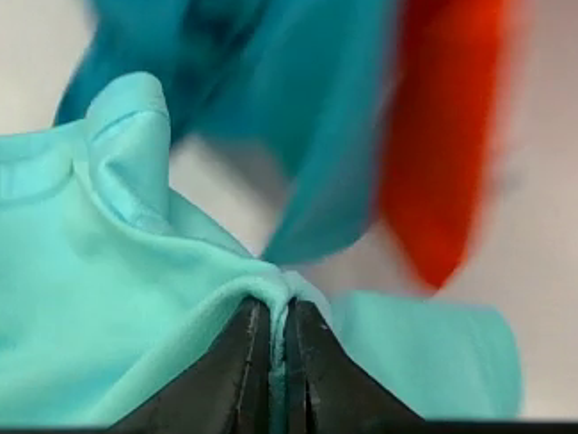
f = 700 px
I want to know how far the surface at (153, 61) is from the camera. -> about 47.2 cm
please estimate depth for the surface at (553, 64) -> about 52.8 cm
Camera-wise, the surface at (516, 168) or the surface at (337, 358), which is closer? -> the surface at (337, 358)
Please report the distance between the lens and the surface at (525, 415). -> about 44.4 cm
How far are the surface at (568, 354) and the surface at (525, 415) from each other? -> about 5.0 cm
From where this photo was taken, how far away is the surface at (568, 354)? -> about 45.9 cm
